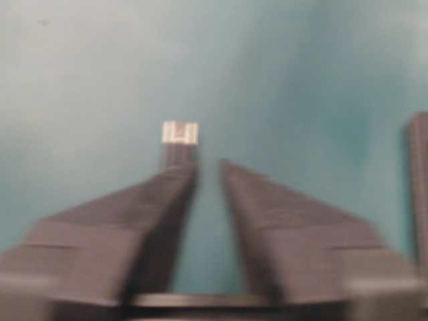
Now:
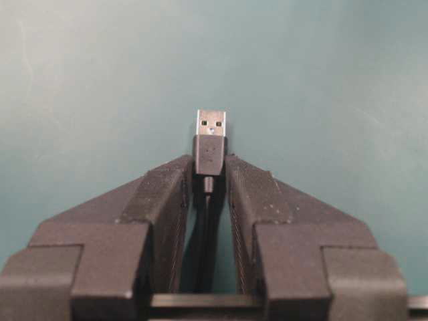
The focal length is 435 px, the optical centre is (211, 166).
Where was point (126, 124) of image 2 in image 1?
[104, 156]
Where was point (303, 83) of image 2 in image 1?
[249, 129]
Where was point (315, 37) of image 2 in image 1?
[261, 94]
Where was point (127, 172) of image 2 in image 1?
[103, 194]
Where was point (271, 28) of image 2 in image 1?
[227, 85]
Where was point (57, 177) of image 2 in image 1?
[46, 196]
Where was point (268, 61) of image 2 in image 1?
[223, 111]
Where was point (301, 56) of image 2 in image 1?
[249, 108]
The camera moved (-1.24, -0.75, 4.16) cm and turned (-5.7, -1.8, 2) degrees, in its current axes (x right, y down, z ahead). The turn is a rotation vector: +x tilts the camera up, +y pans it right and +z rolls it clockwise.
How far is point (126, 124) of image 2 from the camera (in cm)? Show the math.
Match in image 1: (104, 156)
Lens distortion: small
With the camera's turn undone = (104, 156) rotated by (5.7, 1.8, -2) degrees = (117, 116)
Disparity in x = 117 - 126 = -9 px, too small to triangulate
Depth by eye ≈ 17.0 cm
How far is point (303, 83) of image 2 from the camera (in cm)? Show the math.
Match in image 1: (249, 129)
Lens distortion: small
With the camera's turn undone = (249, 129) rotated by (5.7, 1.8, -2) degrees = (261, 83)
Disparity in x = 261 - 303 = -42 px
Pixels from centre = 261 - 211 = 50 px
Depth = (focal length × move right - pixels from centre × move ahead) / disparity = (435 × (-1.24) - 50 × 4.16) / (-42) = (-539.4 - 208) / (-42) = -747.4 / (-42) = 17.8 cm
